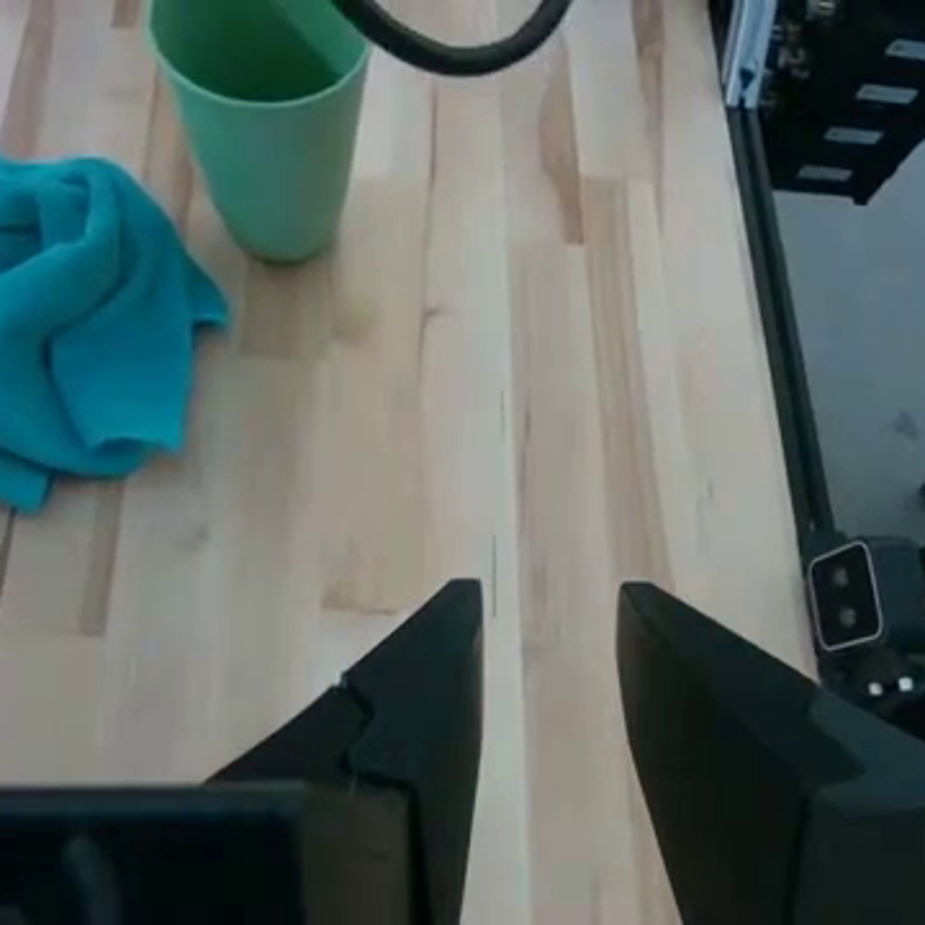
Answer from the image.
Q: Counting pixel columns from the left edge, does the green cup come before the middle column?
A: Yes
Q: With the camera held level facing south, which way from centre lies the green cup, west or east?
A: East
